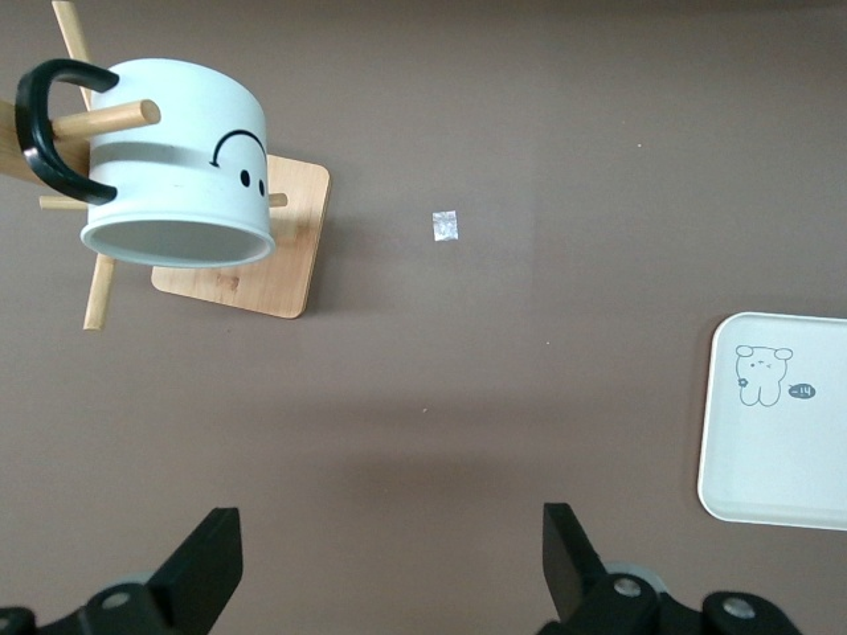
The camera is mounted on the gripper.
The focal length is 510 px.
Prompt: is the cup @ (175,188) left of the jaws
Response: Yes

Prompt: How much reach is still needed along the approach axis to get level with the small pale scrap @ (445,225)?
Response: About 38.0 cm.

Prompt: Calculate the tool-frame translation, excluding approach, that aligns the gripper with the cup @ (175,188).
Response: The sideways and vertical offset from the gripper's axis to the cup @ (175,188) is 10.9 cm left and 11.9 cm up.

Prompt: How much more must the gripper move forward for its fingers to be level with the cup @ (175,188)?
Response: 8.8 cm along the approach axis.

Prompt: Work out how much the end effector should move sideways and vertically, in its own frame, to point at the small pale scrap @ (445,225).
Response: It's 2.8 cm right and 13.1 cm up in the gripper's frame.

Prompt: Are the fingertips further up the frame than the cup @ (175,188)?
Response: No.

